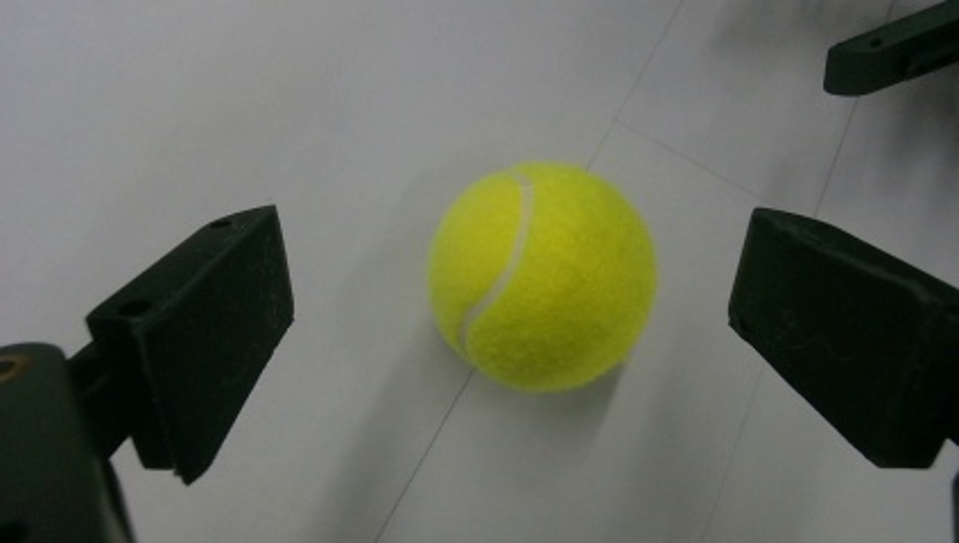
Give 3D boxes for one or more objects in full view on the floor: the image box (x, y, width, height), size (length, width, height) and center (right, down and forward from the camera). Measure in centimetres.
1. yellow tennis ball: [430, 163, 226, 228]; [5.8, 5.4, 6.4]; [1.4, 0.7, 14.7] cm

